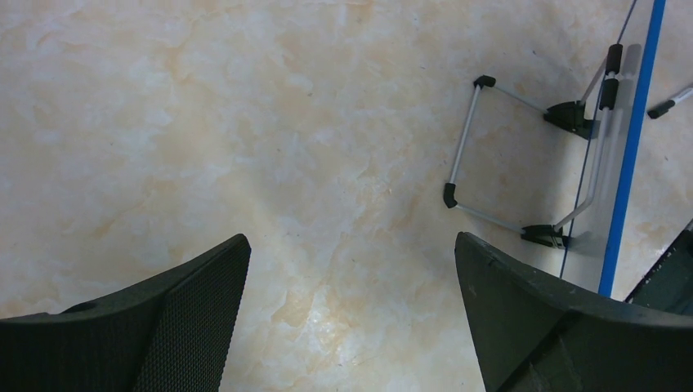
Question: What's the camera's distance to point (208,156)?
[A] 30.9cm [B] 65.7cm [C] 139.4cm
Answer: A

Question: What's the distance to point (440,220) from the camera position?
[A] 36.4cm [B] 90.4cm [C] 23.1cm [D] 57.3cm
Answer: A

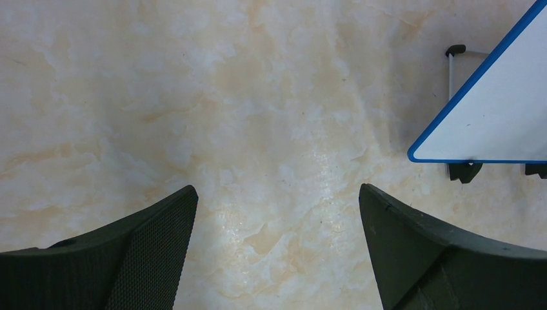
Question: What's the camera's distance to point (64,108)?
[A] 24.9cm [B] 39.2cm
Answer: A

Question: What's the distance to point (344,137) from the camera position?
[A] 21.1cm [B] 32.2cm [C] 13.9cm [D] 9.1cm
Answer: B

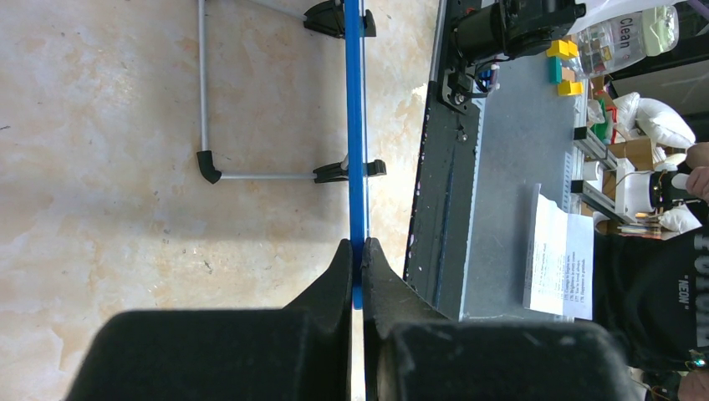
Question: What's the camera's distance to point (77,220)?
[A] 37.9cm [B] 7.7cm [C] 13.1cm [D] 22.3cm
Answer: D

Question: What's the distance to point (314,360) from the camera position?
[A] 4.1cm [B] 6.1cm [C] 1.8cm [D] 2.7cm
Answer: A

